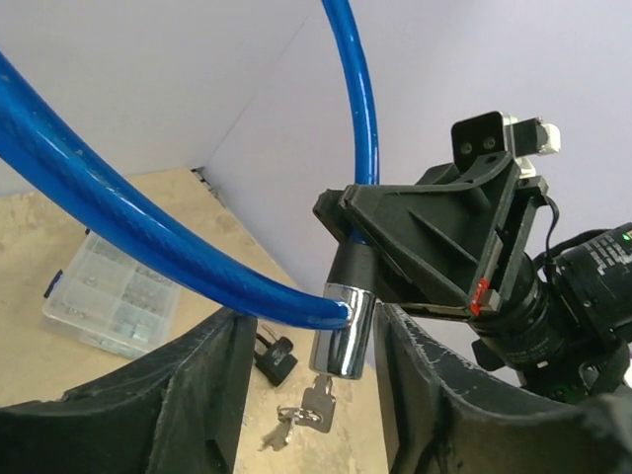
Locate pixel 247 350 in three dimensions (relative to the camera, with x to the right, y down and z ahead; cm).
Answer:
(-2.1, 3.5, 13.3)

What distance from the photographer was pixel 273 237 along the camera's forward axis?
89.8 centimetres

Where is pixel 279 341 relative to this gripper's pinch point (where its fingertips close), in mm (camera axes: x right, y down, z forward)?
(-57, 143, 544)

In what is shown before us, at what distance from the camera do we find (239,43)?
0.671 m

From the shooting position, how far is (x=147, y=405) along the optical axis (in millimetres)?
64

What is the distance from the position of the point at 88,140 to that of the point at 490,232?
57.0 cm

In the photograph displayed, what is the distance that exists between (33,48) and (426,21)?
0.538m

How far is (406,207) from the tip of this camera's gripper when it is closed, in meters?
0.083

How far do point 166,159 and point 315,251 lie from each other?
32.9 cm

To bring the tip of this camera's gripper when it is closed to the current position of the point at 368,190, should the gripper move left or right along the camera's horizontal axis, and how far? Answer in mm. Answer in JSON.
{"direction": "right", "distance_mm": 24}

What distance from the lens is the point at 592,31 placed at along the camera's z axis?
0.577m

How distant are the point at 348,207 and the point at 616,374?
23.4 cm

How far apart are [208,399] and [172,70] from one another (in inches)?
24.13

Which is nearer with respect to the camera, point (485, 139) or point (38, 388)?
point (485, 139)

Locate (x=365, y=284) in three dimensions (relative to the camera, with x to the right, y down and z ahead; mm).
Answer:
(23, 22, 194)

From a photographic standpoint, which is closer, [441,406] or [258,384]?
[441,406]

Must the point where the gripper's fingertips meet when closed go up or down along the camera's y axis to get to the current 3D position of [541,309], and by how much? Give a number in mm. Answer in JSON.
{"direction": "down", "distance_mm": 22}

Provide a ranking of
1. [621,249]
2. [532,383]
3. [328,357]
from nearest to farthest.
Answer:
1. [328,357]
2. [621,249]
3. [532,383]

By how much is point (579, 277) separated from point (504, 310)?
5.7cm

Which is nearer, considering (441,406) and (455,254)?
(441,406)

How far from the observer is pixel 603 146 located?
1.980 ft

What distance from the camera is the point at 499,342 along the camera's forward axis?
11.06 inches

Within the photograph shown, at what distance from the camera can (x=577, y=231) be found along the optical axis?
0.646 m

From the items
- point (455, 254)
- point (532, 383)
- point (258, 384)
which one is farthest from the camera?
point (258, 384)

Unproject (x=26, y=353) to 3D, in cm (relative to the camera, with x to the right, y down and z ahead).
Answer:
(-30.5, 12.2, 45.8)

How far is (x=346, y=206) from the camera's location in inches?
7.38

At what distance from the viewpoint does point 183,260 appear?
99 mm
